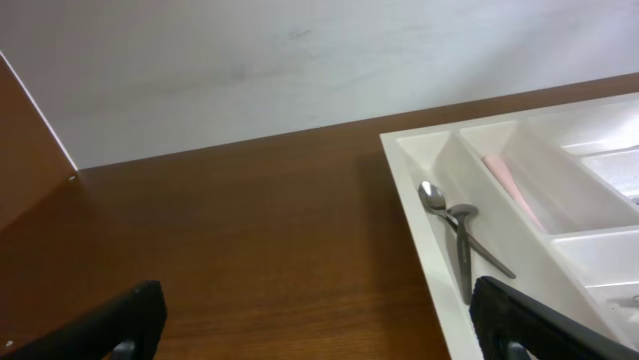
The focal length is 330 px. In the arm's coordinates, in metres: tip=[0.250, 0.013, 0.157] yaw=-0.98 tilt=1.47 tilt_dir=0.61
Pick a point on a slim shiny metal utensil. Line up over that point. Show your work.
Slim shiny metal utensil: pixel (462, 211)
Where the gripper would land: below the image
Gap right in the image ≈ 0.126 m
Gap up in the image ≈ 0.217 m
Image right, in the arm's axes = (cos(yaw), sin(yaw)) = (cos(-0.98), sin(-0.98)) = (0.557, -0.830)
Image up, in the arm's axes = (-sin(yaw), cos(yaw)) = (0.830, 0.557)
Move = gap right * image right + gap up * image up = 0.126 * (0.557, -0.830) + 0.217 * (0.830, 0.557) = (0.250, 0.016) m
Target = tip + move = (0.250, 0.013) + (0.250, 0.016) = (0.500, 0.029) m
Length of the move = sqrt(0.250^2 + 0.016^2) = 0.251 m
Lined up before the move (within 0.02 m)? 0.251 >= 0.02, so no
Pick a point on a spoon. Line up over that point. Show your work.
Spoon: pixel (431, 195)
Where the gripper would land: below the image
Gap right in the image ≈ 0.103 m
Gap up in the image ≈ 0.252 m
Image right, in the arm's axes = (cos(yaw), sin(yaw)) = (cos(-0.98), sin(-0.98)) = (0.557, -0.830)
Image up, in the arm's axes = (-sin(yaw), cos(yaw)) = (0.830, 0.557)
Move = gap right * image right + gap up * image up = 0.103 * (0.557, -0.830) + 0.252 * (0.830, 0.557) = (0.267, 0.055) m
Target = tip + move = (0.250, 0.013) + (0.267, 0.055) = (0.517, 0.068) m
Length of the move = sqrt(0.267^2 + 0.055^2) = 0.273 m
Lined up before the move (within 0.02 m)? 0.273 >= 0.02, so no
